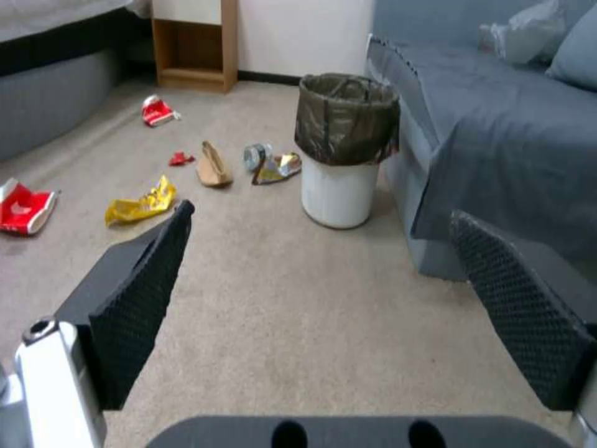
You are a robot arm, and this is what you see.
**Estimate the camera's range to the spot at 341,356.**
Roughly 52.7 cm

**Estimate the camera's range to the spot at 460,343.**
Roughly 56.1 cm

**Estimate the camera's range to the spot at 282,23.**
Roughly 182.9 cm

